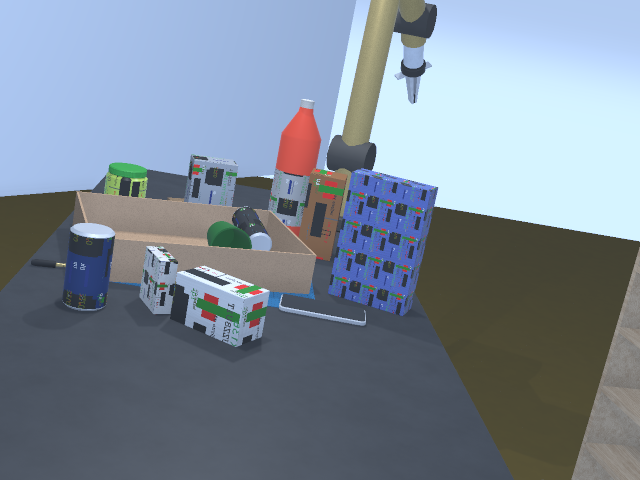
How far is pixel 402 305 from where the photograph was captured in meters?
1.533

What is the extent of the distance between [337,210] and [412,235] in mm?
294

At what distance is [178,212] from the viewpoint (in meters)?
1.737

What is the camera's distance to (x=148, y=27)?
4.861 meters

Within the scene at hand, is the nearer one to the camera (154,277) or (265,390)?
(265,390)

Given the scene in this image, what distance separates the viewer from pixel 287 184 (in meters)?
1.833

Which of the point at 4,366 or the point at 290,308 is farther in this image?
the point at 290,308

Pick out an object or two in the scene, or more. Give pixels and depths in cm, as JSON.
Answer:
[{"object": "bottle", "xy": [295, 166], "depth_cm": 182.2}, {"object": "can", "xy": [88, 266], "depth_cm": 126.1}]

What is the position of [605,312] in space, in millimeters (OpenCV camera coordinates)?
(1475, 375, 4396)

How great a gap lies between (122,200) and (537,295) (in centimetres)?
319.2

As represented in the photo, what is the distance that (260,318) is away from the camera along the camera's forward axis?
1.295 meters

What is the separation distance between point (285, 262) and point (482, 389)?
178.6 cm

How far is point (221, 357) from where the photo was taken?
47.78 inches

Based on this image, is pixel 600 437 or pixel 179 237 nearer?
pixel 179 237

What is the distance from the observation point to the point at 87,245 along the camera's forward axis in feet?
4.108

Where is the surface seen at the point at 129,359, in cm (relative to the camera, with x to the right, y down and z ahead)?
(-25.8, 16.2, 115.1)

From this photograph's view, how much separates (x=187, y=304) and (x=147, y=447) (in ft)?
1.237

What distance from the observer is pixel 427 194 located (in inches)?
58.29
